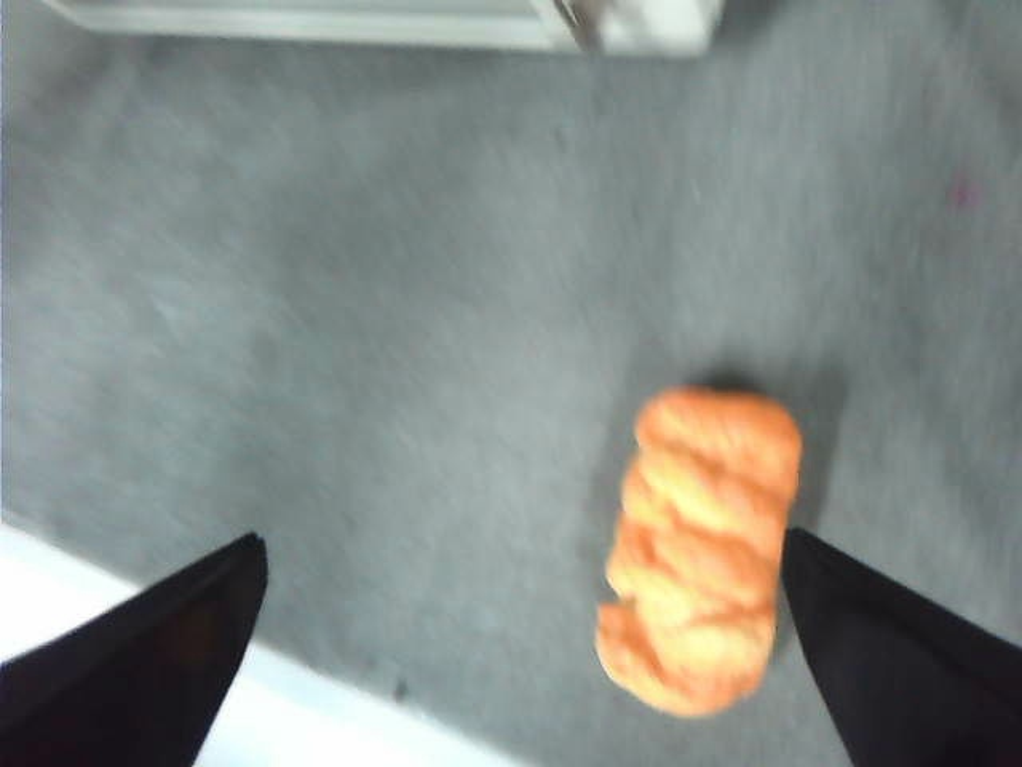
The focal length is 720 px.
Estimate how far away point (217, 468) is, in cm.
36.3
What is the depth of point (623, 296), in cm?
29.8
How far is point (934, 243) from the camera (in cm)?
25.8
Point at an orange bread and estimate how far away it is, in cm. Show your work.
Position in the image: (701, 548)
Opposite edges: (673, 714), (722, 392)
Span in pixels = sqrt((722 - 673)**2 + (714 - 392)**2) = 326 px
Actual span ~ 10.7 cm
Distance from the camera = focal length * actual span / span in pixels = 720 * 10.7 / 326 = 23.6 cm
